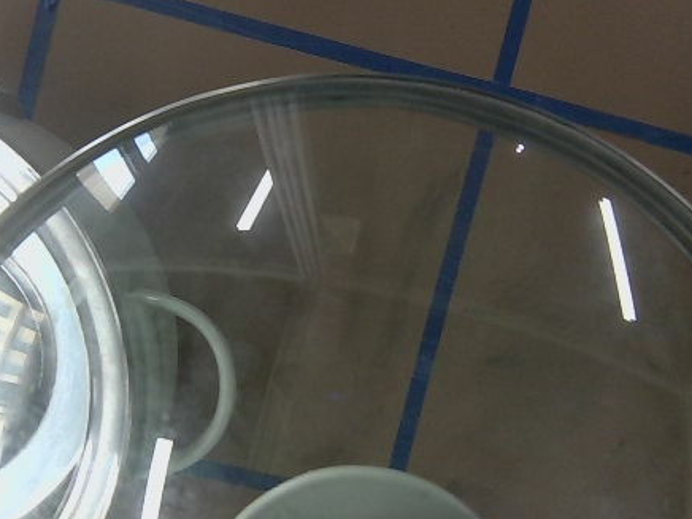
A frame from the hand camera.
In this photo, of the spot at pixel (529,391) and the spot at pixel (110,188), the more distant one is the spot at pixel (529,391).
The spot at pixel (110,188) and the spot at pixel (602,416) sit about 307 mm from each other.
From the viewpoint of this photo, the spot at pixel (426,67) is 404 mm away.
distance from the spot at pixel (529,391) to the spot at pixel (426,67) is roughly 183 mm
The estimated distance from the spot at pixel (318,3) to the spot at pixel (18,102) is 165 mm.
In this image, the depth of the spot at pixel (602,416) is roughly 400 mm.
